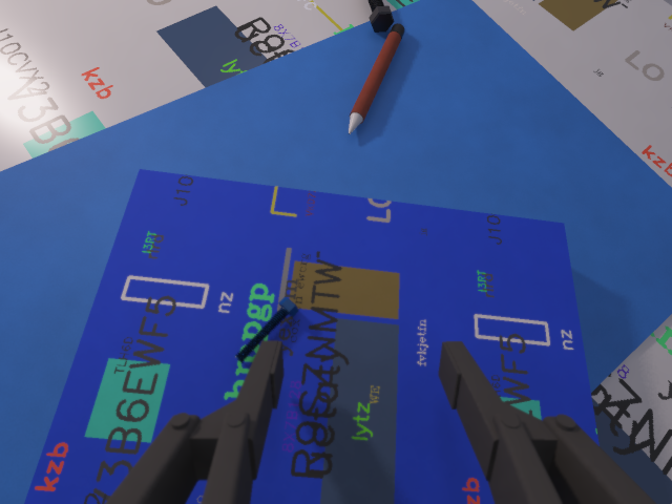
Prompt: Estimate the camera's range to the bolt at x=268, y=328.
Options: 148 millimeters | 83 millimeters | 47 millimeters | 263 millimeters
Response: 148 millimeters

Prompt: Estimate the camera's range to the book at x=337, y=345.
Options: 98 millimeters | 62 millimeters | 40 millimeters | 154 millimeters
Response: 154 millimeters

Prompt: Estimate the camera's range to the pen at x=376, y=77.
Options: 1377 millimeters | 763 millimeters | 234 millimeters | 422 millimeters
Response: 234 millimeters

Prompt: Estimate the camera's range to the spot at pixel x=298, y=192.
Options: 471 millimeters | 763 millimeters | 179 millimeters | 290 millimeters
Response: 179 millimeters

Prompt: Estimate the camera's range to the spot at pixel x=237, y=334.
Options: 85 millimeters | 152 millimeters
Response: 152 millimeters

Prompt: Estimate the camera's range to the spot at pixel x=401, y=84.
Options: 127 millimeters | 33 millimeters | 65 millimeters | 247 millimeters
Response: 247 millimeters

